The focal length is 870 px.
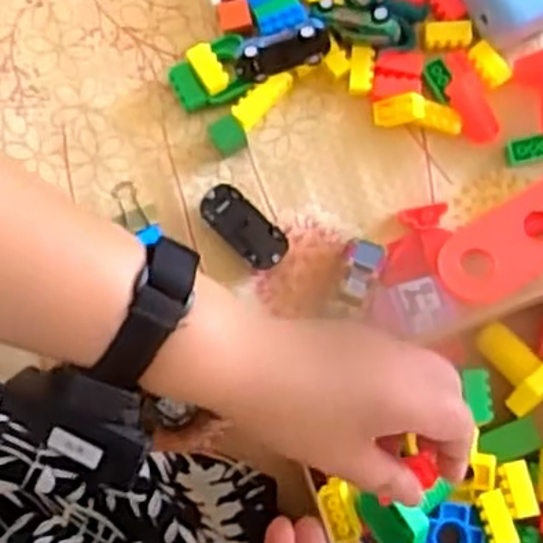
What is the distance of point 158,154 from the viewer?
603 mm

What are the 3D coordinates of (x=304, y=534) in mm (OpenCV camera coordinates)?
(17, 135, 459)

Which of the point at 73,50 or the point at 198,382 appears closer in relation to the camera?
the point at 198,382

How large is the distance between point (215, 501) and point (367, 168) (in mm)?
242

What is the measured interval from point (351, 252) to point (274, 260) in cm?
5.2

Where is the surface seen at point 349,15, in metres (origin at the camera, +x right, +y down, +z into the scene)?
(0.053, -0.173, 0.585)

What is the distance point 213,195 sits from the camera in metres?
0.580

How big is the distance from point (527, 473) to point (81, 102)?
379mm

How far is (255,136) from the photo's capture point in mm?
606

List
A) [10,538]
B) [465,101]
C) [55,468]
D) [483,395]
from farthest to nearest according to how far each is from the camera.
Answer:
[465,101] > [483,395] > [55,468] > [10,538]

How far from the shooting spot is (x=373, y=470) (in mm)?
430

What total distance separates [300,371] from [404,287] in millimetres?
212

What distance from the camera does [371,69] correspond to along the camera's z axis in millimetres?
602

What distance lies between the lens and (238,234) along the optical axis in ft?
1.885

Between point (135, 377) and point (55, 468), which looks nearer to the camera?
point (135, 377)

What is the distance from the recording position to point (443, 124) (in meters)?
0.600

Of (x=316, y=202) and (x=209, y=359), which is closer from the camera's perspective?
(x=209, y=359)

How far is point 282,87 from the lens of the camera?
60.7 cm

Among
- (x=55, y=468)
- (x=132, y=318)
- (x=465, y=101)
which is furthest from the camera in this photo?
(x=465, y=101)

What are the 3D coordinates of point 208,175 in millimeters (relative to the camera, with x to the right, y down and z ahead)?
(-44, -67, 603)

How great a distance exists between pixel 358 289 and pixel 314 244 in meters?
0.045

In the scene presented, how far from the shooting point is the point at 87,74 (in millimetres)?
611

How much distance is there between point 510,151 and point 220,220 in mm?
205
